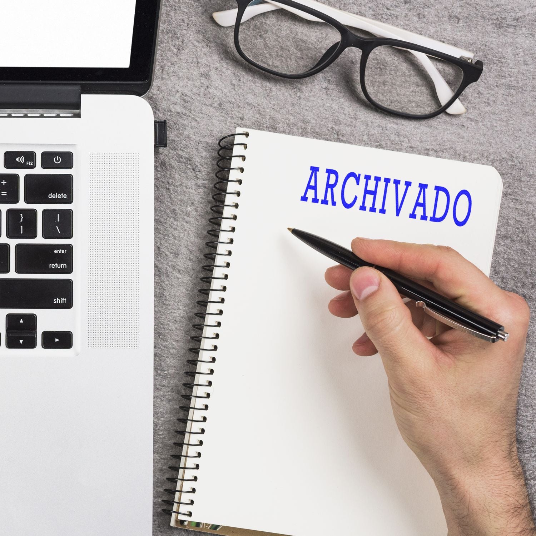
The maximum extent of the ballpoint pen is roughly 12.4 centimeters.
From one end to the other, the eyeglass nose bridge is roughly 1.9 centimeters.
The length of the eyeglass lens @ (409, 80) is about 5.6 centimeters.
